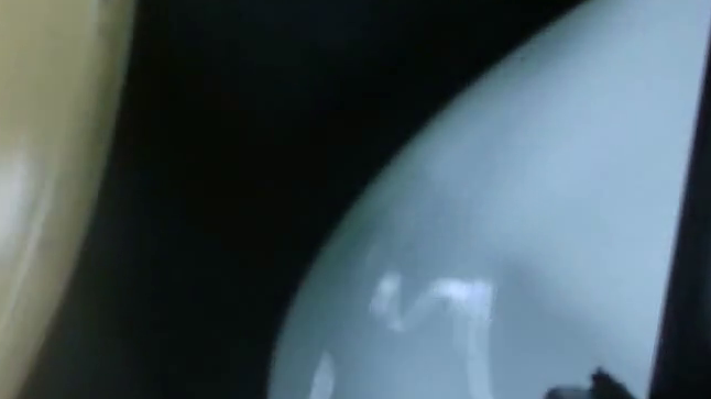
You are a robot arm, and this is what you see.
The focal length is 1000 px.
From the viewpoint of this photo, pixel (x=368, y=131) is 147 mm away.
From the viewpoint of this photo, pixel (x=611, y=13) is 123 mm away.
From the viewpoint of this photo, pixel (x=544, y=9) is 143 mm away.
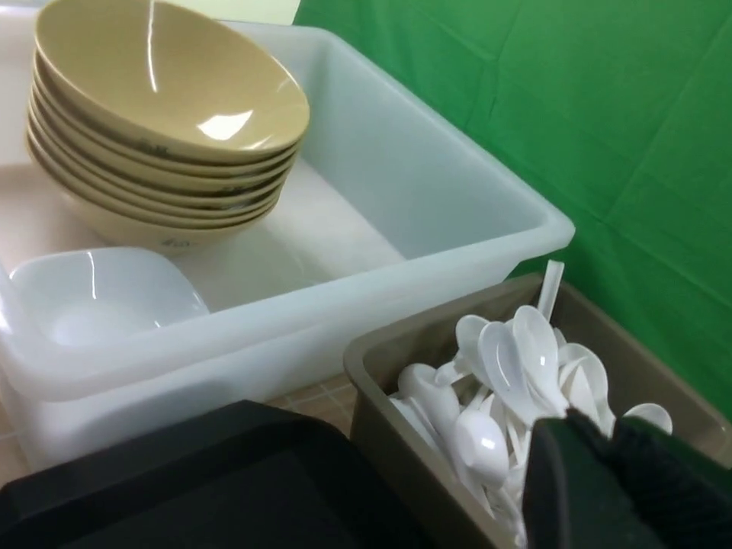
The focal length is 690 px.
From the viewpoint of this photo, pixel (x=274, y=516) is 464 mm away.
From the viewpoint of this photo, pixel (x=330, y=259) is 727 mm away.
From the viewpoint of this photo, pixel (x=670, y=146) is 611 mm away.
